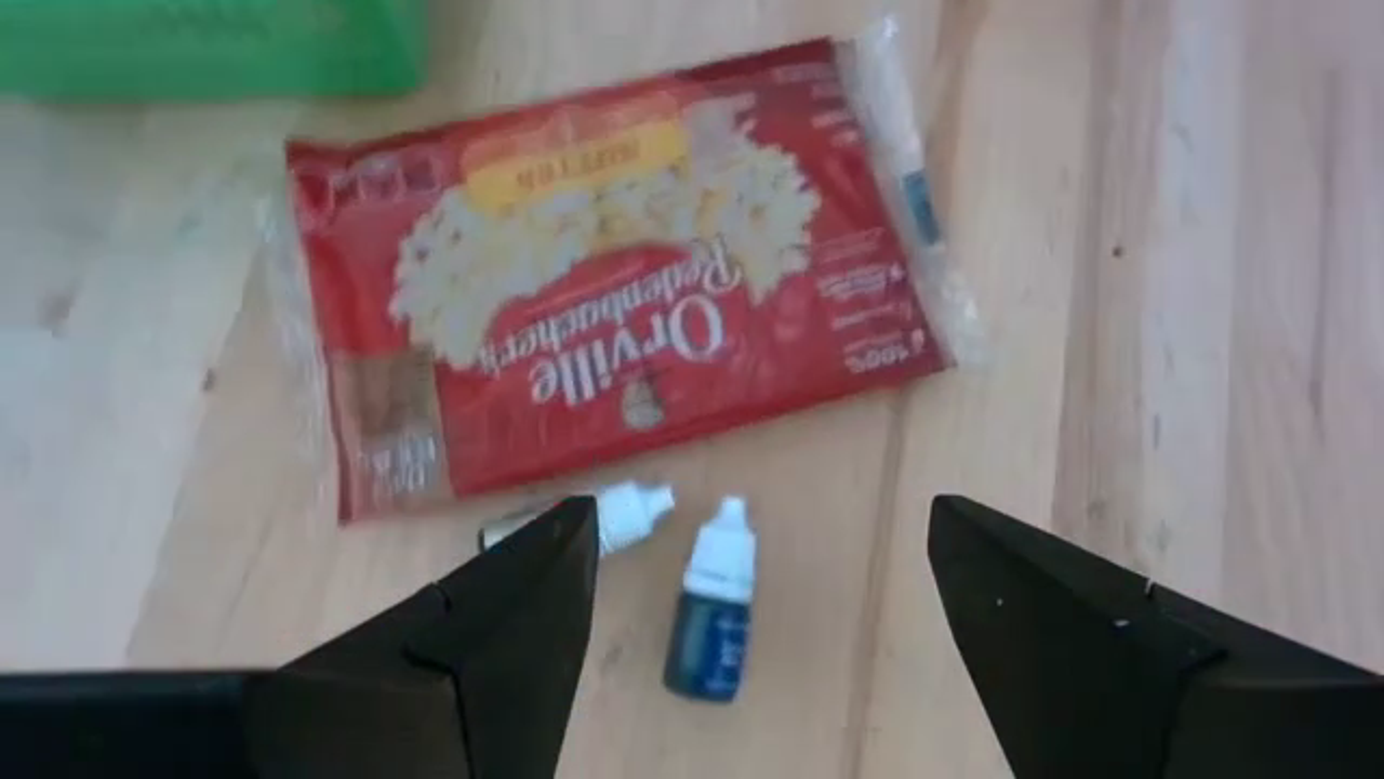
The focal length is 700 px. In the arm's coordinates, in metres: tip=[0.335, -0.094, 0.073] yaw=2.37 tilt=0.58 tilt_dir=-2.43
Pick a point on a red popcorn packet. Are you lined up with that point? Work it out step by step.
Red popcorn packet: at (630, 260)
Spot straight below the gripper: (725, 534)
Error right in the picture ≈ -0.024 m
Error up in the picture ≈ 0.072 m
Picture right, in the arm's axes = (cos(yaw), sin(yaw)) = (cos(2.37), sin(2.37)) = (-0.717, 0.697)
Picture up, in the arm's axes = (-sin(yaw), cos(yaw)) = (-0.697, -0.717)
Move = error right × picture right + error up × picture up = -0.024 × (-0.717, 0.697) + 0.072 × (-0.697, -0.717) = (-0.033, -0.068) m
Target = tip + move = (0.335, -0.094) + (-0.033, -0.068) = (0.302, -0.162) m
Length of the move = √((-0.033)² + (-0.068)²) = 0.076 m
Lined up (within 0.02 m)? 0.076 ≥ 0.02, so no
